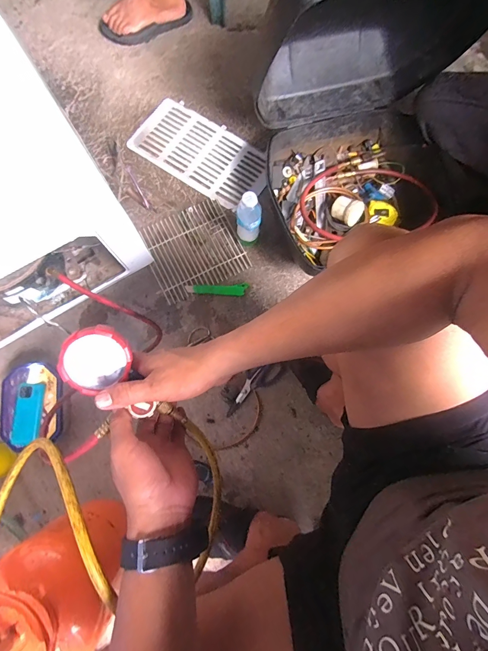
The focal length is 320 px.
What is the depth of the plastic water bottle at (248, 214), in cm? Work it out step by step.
Opposite edges: (248, 191), (248, 243)
True size across the view ≈ 12.5 cm
Apparent size = 243 − 191 = 52 px
Depth = focal length × true size ÷ apparent size = 320 × 12.5 ÷ 52 = 76.9 cm
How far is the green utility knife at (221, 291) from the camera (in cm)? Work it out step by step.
Opposite edges: (186, 291), (248, 288)
True size across the view ≈ 15.8 cm
Apparent size = √((248 − 186)² + (291 − 288)²) = 62 px
Depth = focal length × true size ÷ apparent size = 320 × 15.8 ÷ 62 = 81.5 cm
